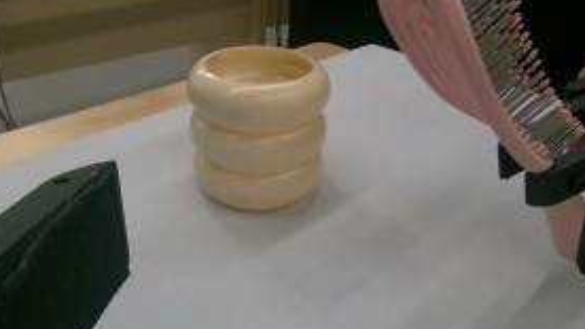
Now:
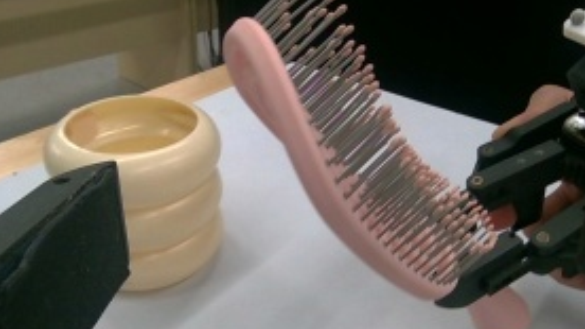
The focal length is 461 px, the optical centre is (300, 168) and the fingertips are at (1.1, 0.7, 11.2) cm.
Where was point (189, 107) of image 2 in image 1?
[304, 57]
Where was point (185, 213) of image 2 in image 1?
[295, 145]
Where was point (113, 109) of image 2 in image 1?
[236, 57]
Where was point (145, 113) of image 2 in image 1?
[262, 63]
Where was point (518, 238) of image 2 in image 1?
out of view
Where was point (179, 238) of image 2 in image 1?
[287, 167]
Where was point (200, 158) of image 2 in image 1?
[312, 97]
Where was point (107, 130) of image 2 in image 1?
[231, 74]
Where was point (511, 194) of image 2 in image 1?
out of view
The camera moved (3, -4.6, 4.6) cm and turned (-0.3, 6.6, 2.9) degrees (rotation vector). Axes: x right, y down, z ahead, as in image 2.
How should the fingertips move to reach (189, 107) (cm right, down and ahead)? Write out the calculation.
Same point in image 1: (304, 57)
Lens distortion: small
Corrected for the turn = (304, 57) rotated by (0.3, -6.6, -2.9) degrees = (245, 55)
Disparity in x = 245 - 189 = 56 px
Pixels from centre = 245 - 300 = -55 px
Depth = (focal length * move right - pixels from centre * move ahead) / disparity = (461 * 3 - (-55) * 4.6) / 56 = (1383 - (-253)) / 56 = 1636 / 56 = 29.2 cm
Right of the camera = (x - centre x) * depth / focal length = (189 - 300) * 29.2 / 461 = -7.0 cm
Down from the camera = (y - centre y) * depth / focal length = (107 - 168) * 29.2 / 461 = -3.9 cm
Offset = (right, down, depth) - fingertips = (-7.0, -3.9, 29.2) - (1.1, 0.7, 11.2) = (-8.1, -4.6, 18.0) cm
If I closed now, would that point be between the fingertips? no
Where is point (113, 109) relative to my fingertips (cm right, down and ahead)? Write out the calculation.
Same point in image 1: (236, 57)
Lens distortion: small
Corrected for the turn = (236, 57) rotated by (0.3, -6.6, -2.9) degrees = (175, 57)
Disparity in x = 175 - 113 = 62 px
Pixels from centre = 175 - 300 = -125 px
Depth = (focal length * move right - pixels from centre * move ahead) / disparity = (461 * 3 - (-125) * 4.6) / 62 = (1383 - (-575)) / 62 = 1958 / 62 = 31.6 cm
Right of the camera = (x - centre x) * depth / focal length = (113 - 300) * 31.6 / 461 = -12.8 cm
Down from the camera = (y - centre y) * depth / focal length = (109 - 168) * 31.6 / 461 = -4.0 cm
Offset = (right, down, depth) - fingertips = (-12.8, -4.0, 31.6) - (1.1, 0.7, 11.2) = (-13.9, -4.7, 20.4) cm
If I closed now, would that point be between the fingertips? no
